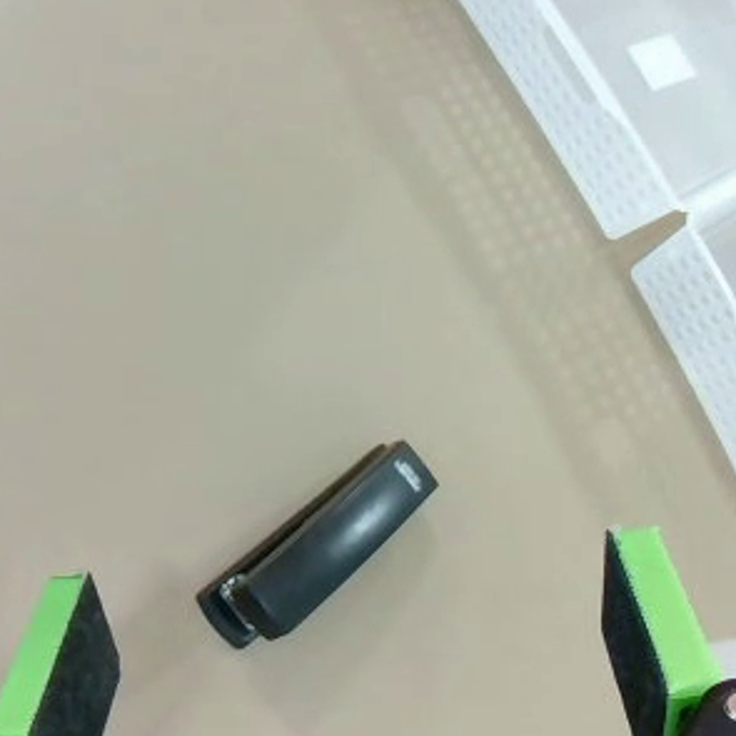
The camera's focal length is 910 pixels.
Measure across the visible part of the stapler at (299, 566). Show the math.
Actual size ≈ 12.1 cm
Opposite edges: (220, 632), (425, 465)
Size in the image = √((425 - 220)² + (632 - 465)²) = 264 px
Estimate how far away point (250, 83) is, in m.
0.494
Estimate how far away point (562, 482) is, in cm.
47.1
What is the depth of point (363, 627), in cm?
42.0
